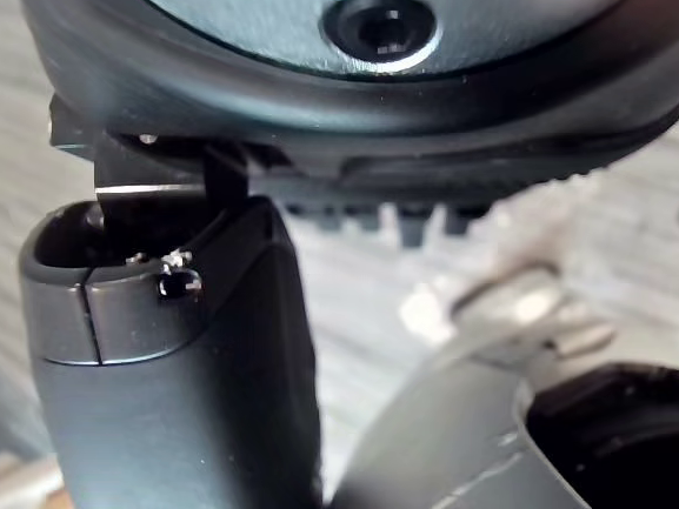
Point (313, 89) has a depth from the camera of 4cm.
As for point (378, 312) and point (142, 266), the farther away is point (378, 312).
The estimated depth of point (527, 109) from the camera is 4cm.
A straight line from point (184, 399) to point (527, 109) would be 5cm long.
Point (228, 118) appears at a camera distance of 4cm.
